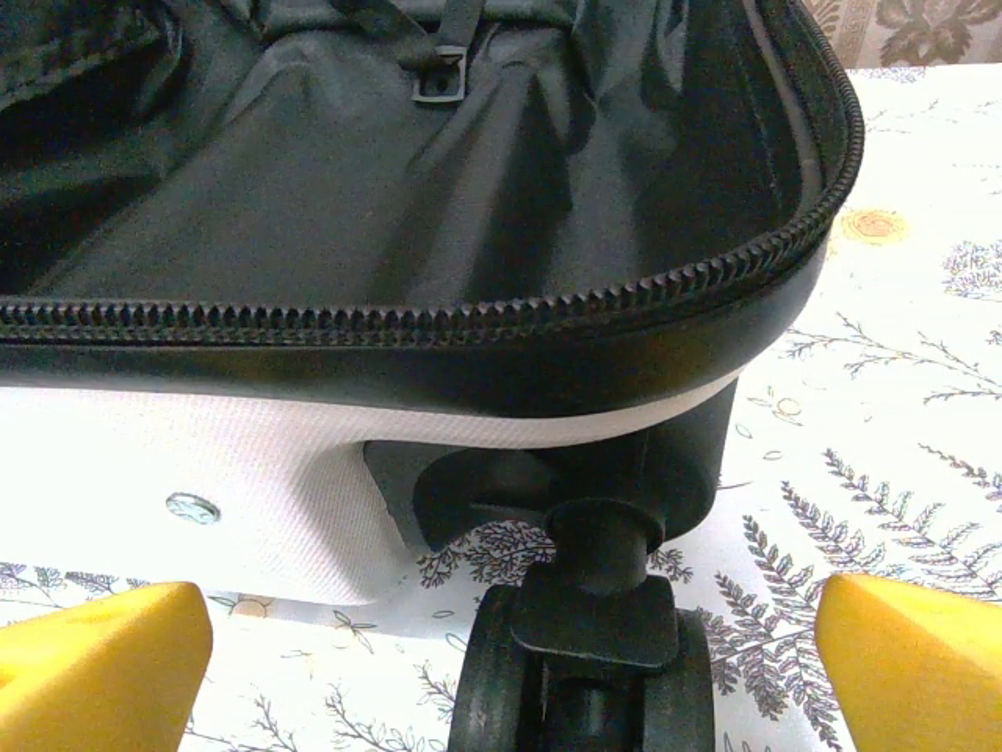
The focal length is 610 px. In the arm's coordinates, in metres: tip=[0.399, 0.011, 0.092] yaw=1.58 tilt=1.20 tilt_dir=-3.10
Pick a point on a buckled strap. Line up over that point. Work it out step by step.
Buckled strap: pixel (439, 74)
Spot straight below the gripper: (522, 651)
Gap right in the picture: about -0.036 m
Gap up in the picture: about 0.305 m
Picture right, in the arm's axes = (cos(yaw), sin(yaw)) = (cos(1.58), sin(1.58)) = (-0.009, 1.000)
Picture up, in the arm's axes = (-sin(yaw), cos(yaw)) = (-1.000, -0.009)
Move = gap right * picture right + gap up * picture up = -0.036 * (-0.009, 1.000) + 0.305 * (-1.000, -0.009) = (-0.305, -0.039) m
Target = tip + move = (0.399, 0.011) + (-0.305, -0.039) = (0.094, -0.028) m
Distance to move = sqrt((-0.305)^2 + (-0.039)^2) = 0.307 m
Lined up before moving (within 0.02 m)? 0.307 >= 0.02, so no
